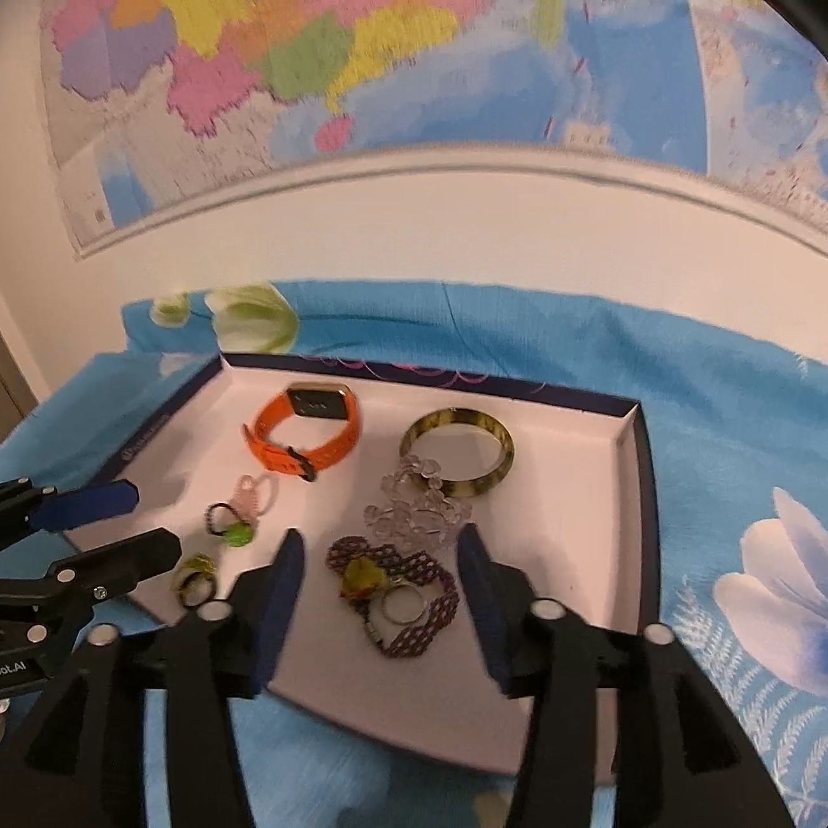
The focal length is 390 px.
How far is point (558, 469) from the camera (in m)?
0.192
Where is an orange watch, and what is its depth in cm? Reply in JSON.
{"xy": [328, 400], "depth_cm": 23.7}
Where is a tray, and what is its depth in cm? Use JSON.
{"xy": [572, 516], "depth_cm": 17.0}
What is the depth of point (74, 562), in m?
0.098
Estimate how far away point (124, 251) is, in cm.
40.4
